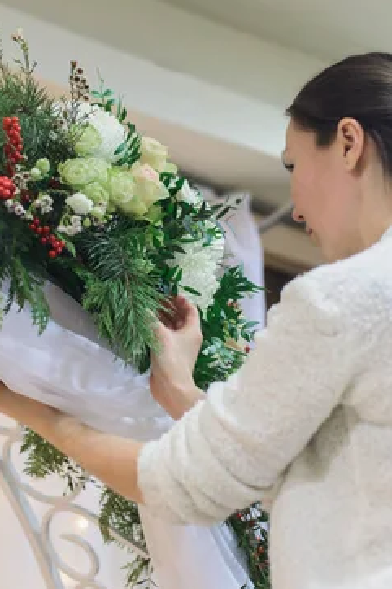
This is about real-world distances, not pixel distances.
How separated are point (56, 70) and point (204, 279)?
136cm

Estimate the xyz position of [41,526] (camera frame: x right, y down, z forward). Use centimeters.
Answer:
(-26, 39, 168)

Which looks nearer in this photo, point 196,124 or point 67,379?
point 67,379

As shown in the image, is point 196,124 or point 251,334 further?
point 196,124

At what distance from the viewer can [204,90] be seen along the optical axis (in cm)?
286

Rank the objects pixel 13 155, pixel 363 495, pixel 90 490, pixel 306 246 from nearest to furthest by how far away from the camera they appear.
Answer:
pixel 363 495, pixel 13 155, pixel 90 490, pixel 306 246

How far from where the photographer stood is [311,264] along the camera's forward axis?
3518 mm

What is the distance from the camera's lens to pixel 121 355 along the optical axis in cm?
129

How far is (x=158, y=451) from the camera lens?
985mm

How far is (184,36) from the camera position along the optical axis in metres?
2.87

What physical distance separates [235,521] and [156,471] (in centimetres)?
53

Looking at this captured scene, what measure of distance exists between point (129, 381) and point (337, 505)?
460 millimetres

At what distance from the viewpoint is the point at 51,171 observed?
4.17ft

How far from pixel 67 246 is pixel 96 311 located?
4.1 inches

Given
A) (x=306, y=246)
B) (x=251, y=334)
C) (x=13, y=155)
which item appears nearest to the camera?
(x=13, y=155)

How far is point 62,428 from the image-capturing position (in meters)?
1.21

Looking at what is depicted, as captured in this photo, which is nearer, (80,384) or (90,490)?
(80,384)

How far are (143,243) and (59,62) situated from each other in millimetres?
1397

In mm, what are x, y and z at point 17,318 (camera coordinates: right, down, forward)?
(-218, 29, 1214)

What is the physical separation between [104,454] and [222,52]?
2.06 meters

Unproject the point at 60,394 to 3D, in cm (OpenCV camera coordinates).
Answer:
(-17, 12, 125)

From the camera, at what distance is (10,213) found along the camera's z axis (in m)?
1.18

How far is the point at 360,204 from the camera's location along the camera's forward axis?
111 cm
